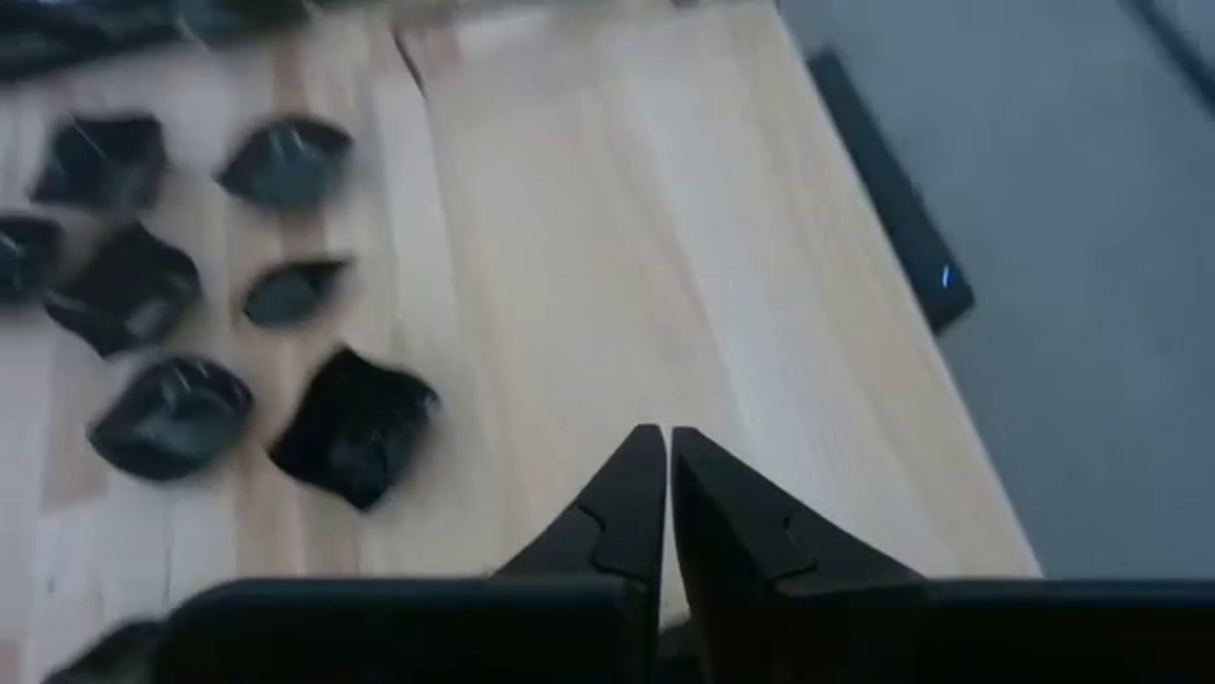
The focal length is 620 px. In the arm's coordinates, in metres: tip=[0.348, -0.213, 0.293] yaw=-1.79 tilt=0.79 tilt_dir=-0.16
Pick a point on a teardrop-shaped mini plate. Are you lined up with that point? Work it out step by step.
Teardrop-shaped mini plate: at (289, 293)
Where the gripper would land, going straight down: (655, 545)
Error right in the picture ≈ -0.256 m
Error up in the picture ≈ 0.187 m
Picture right, in the arm's axes = (cos(yaw), sin(yaw)) = (cos(-1.79), sin(-1.79)) = (-0.217, -0.976)
Picture up, in the arm's axes = (-sin(yaw), cos(yaw)) = (0.976, -0.217)
Move = error right × picture right + error up × picture up = -0.256 × (-0.217, -0.976) + 0.187 × (0.976, -0.217) = (0.238, 0.209) m
New position = tip + move = (0.348, -0.213) + (0.238, 0.209) = (0.586, -0.004) m
Length of the move = √(0.238² + 0.209²) = 0.317 m
Lined up (within 0.02 m)? 0.317 ≥ 0.02, so no
